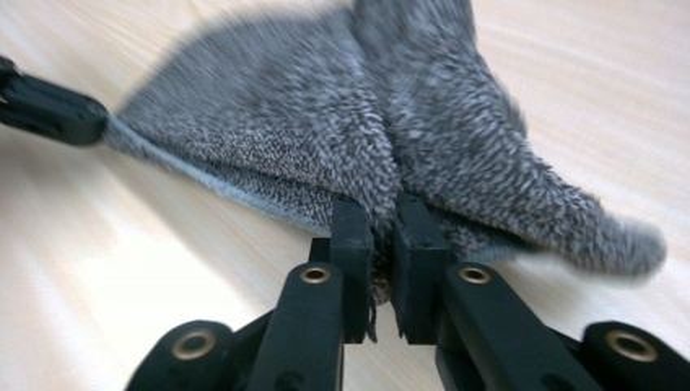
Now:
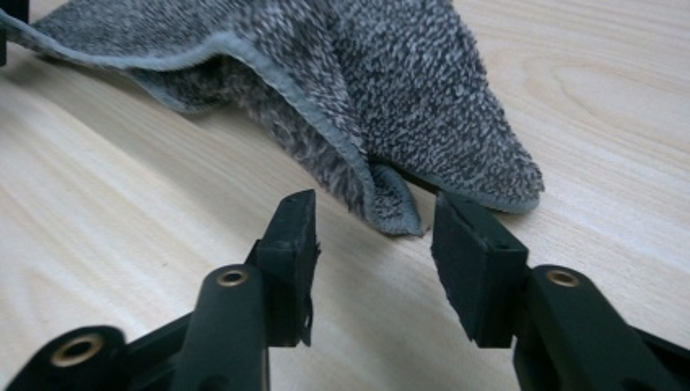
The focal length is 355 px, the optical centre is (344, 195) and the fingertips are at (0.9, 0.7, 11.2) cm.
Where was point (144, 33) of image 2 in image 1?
[225, 151]
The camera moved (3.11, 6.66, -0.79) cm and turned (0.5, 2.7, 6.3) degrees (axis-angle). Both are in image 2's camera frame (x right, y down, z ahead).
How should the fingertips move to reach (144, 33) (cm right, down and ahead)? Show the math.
In image 1: (225, 151)
Lens distortion: small
Without the rotation = (225, 151) rotated by (-0.5, -2.7, -6.3) degrees = (202, 168)
Disparity in y = 168 - 33 = 135 px
Pixels from centre = 168 - 195 = -27 px
Depth = (focal length * move down - pixels from centre * move ahead) / disparity = (355 * 6.66 - (-27) * (-0.79)) / 135 = (2364.3 - 21.33) / 135 = 2342.97 / 135 = 17.4 cm
Right of the camera ≈ -10.0 cm
Down from the camera ≈ -8.0 cm
From the fingertips = (right, down, depth) - fingertips = (-10.0, -8.0, 17.4) - (0.9, 0.7, 11.2) = (-10.9, -8.7, 6.2) cm
Between the fingers? no
